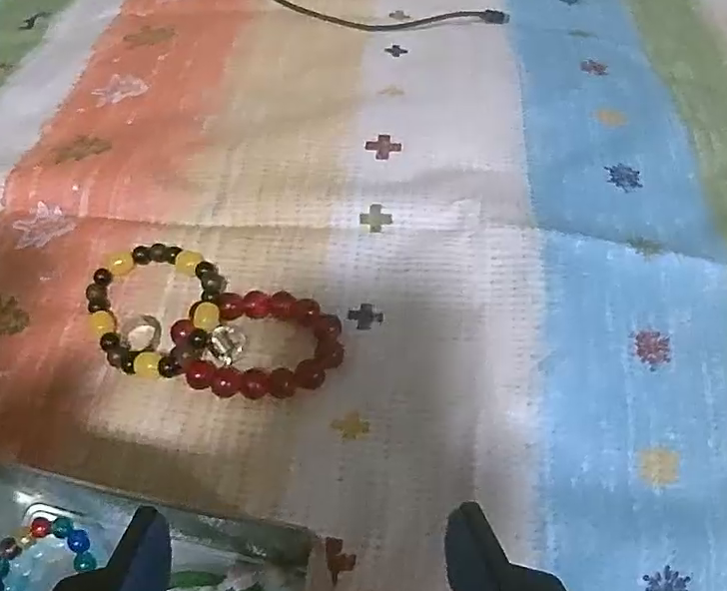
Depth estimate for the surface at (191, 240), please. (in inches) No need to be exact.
12 inches.

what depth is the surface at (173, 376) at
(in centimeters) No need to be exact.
26 centimeters.

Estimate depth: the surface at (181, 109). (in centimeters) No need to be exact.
38 centimeters.

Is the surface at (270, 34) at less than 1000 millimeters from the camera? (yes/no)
Yes.

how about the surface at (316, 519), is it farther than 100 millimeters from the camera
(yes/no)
Yes.

